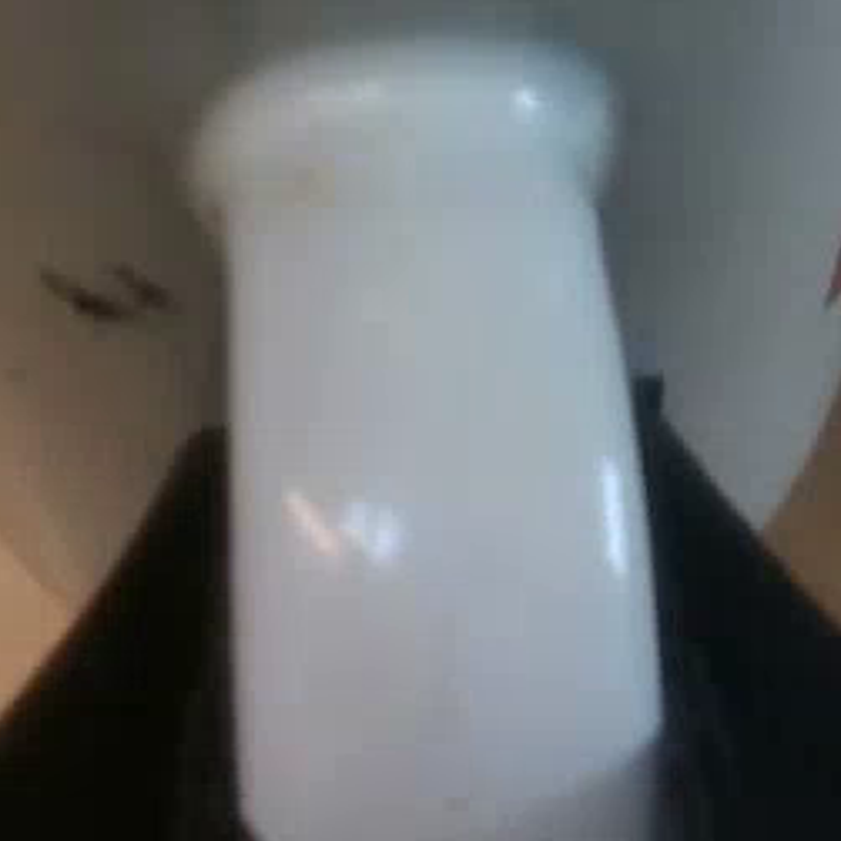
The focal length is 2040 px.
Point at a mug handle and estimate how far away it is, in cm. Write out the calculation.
Pixel: (447, 655)
Edges: (234, 493), (638, 461)
Size in the image = √((638 - 234)² + (493 - 461)²) = 405 px
Actual size ≈ 1.6 cm
Depth = focal length × actual size / size in the image = 2040 × 1.6 / 405 = 8.1 cm
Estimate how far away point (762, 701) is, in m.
0.074
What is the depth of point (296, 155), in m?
0.093
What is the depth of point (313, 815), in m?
0.074
